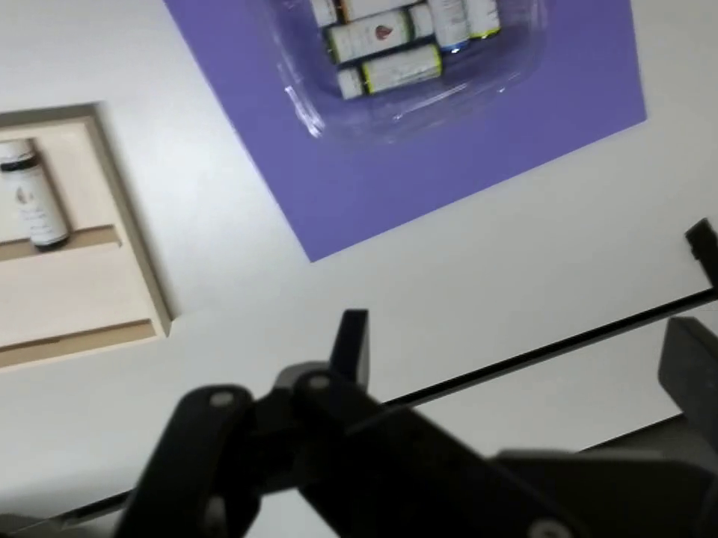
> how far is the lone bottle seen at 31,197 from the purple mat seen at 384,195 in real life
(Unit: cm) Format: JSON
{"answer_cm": 25.9}
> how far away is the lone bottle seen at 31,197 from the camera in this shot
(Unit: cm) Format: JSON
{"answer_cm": 38.9}
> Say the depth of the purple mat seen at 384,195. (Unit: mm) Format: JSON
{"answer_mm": 472}
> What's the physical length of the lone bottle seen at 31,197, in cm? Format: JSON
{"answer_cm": 8.1}
